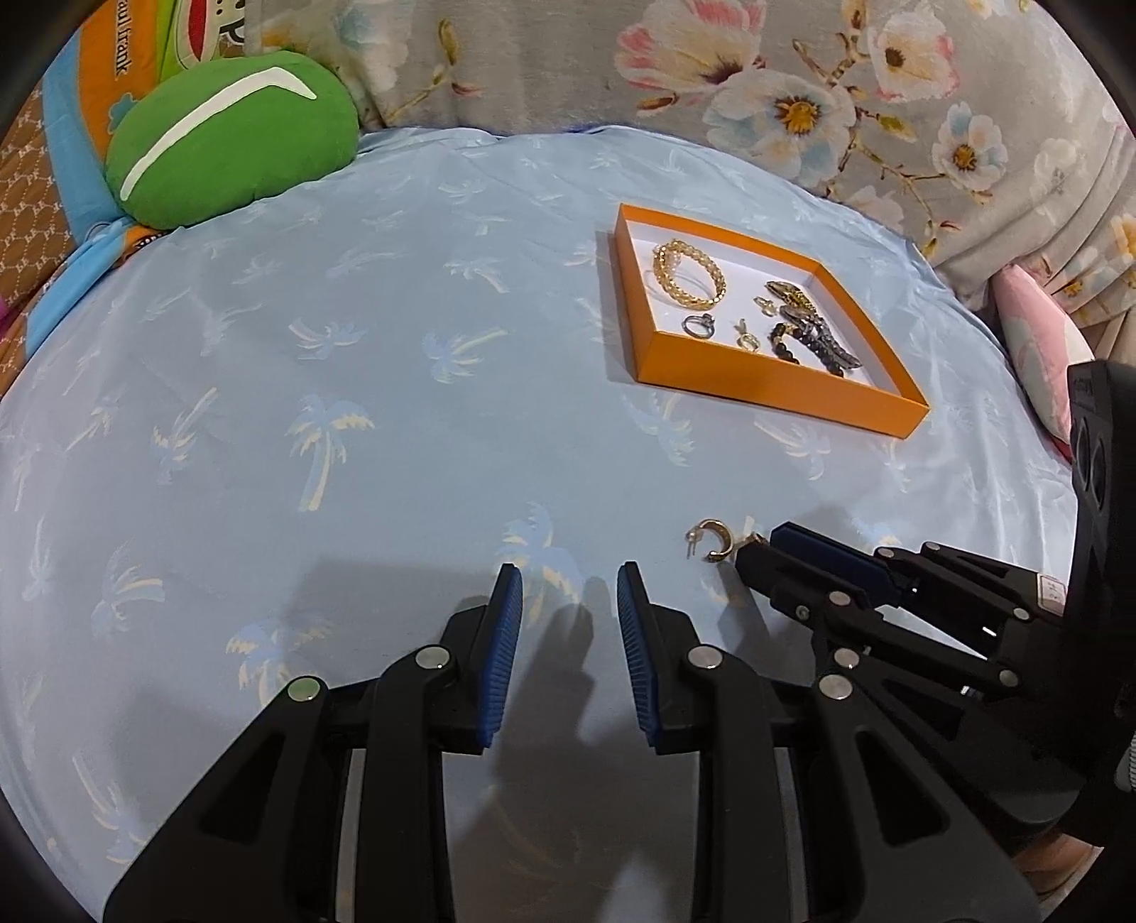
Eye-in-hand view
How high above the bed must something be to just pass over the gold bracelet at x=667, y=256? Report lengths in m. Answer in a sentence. Its top is 0.026 meters up.
